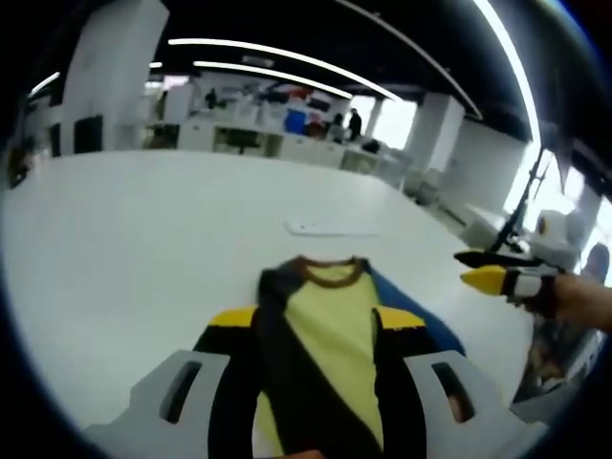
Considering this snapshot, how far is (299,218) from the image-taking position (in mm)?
500

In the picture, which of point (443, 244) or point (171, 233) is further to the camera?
point (443, 244)

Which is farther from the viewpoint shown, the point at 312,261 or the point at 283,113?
the point at 283,113

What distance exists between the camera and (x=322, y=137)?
2333 millimetres

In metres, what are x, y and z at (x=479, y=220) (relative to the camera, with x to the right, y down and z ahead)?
(1.747, -0.031, 1.629)

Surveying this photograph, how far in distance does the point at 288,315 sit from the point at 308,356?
6.4cm

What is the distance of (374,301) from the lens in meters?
0.31

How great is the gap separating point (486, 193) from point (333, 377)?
17.151 ft

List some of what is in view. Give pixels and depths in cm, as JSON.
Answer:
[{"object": "garment", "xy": [330, 325], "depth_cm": 24.9}, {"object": "white table", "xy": [143, 249], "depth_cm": 25.7}]

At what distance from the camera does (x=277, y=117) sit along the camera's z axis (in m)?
2.06

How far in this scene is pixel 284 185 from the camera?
2.197ft

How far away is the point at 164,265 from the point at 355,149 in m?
2.65

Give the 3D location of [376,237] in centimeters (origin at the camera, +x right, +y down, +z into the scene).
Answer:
(16.5, 3.8, 52.7)

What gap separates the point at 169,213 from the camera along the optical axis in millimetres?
359

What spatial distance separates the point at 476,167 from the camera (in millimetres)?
3617

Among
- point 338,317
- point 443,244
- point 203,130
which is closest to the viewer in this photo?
point 338,317

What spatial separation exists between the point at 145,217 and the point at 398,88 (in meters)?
6.18

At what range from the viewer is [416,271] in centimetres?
43.5
